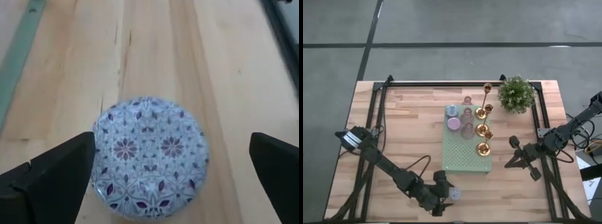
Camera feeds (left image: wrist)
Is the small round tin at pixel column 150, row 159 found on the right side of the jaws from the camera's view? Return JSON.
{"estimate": false}
